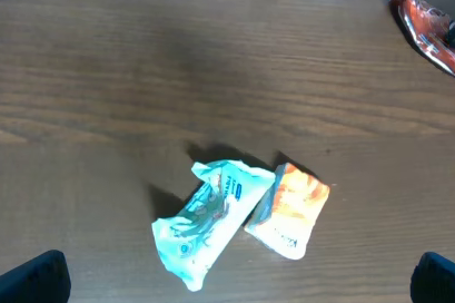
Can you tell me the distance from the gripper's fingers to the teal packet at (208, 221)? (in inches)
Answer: 8.2
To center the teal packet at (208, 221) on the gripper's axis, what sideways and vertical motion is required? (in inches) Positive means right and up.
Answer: (-1.0, -4.6)
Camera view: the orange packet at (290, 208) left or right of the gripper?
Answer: right
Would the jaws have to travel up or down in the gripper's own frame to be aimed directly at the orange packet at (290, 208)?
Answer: down
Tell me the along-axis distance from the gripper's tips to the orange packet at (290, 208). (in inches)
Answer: 7.6
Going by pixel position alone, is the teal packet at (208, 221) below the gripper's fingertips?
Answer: no
